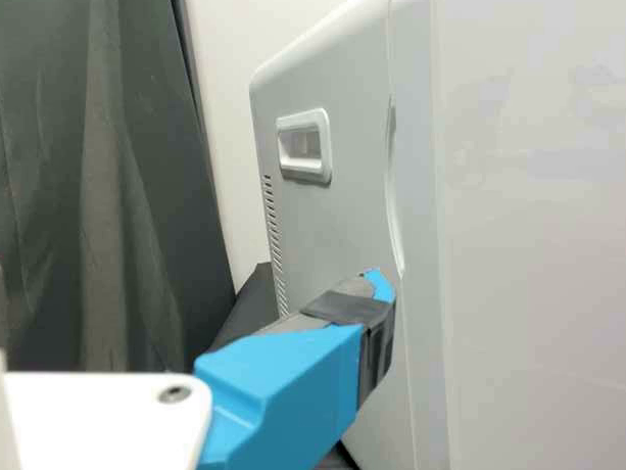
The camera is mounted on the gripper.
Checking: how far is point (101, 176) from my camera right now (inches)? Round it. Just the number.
45
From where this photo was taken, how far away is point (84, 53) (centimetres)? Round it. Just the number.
115
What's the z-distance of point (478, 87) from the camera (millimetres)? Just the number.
267
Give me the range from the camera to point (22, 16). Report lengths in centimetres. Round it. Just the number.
102
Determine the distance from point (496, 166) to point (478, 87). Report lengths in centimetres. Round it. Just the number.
5
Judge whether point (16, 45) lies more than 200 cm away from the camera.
No
